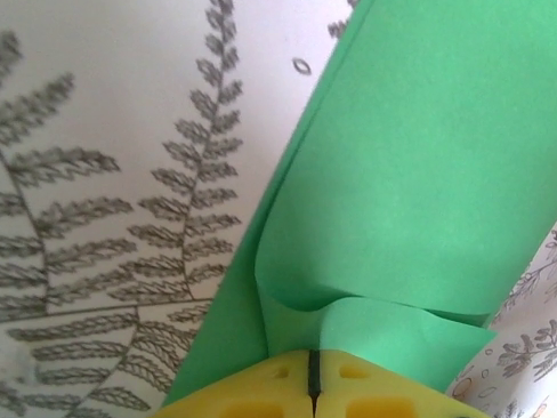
A straight line from the surface at 404,268 to the surface at 64,369 would be 67mm long.
A straight line from the surface at 336,27 to the surface at 135,395 would be 67mm long.
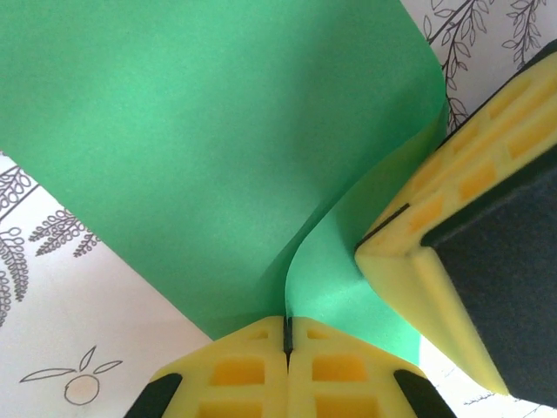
A straight line from the surface at 76,244 to the surface at 500,137 would be 94mm long.
A straight line from the surface at 278,158 to the surface at 256,214 would be 15mm long.
